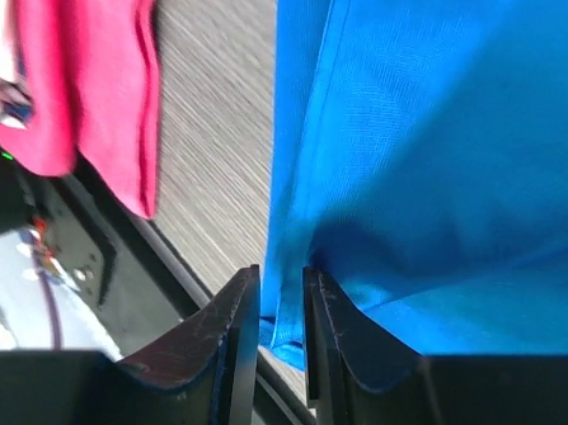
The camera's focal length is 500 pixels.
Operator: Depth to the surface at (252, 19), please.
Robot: Around 0.157 m
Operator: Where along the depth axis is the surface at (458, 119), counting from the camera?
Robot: Around 0.123 m
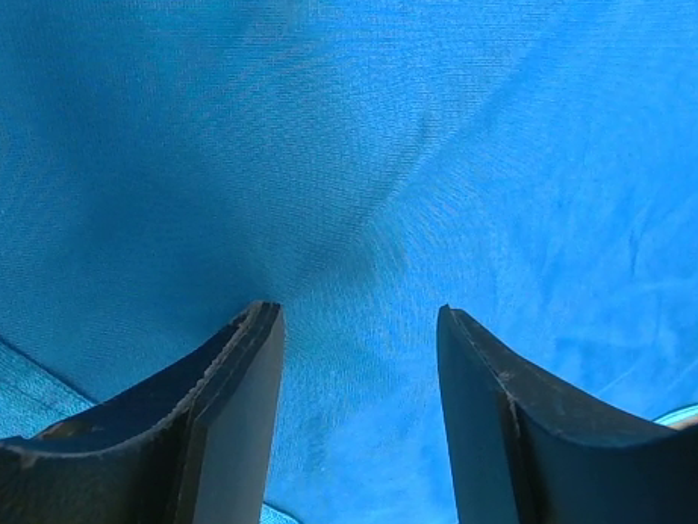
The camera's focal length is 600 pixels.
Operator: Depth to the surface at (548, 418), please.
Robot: Around 0.075 m
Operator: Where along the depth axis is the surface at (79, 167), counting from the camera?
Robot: Around 0.115 m
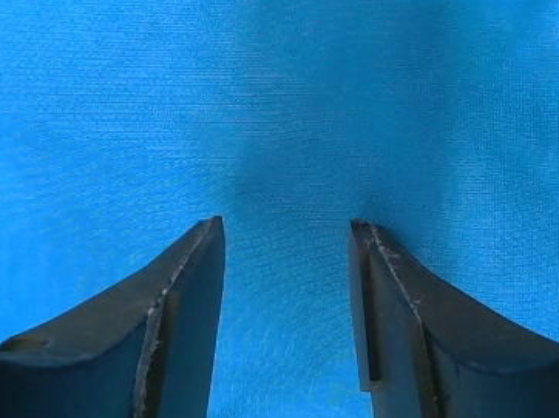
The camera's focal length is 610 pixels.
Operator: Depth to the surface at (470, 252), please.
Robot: Around 0.147 m
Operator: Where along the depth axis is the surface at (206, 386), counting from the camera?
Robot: Around 0.131 m
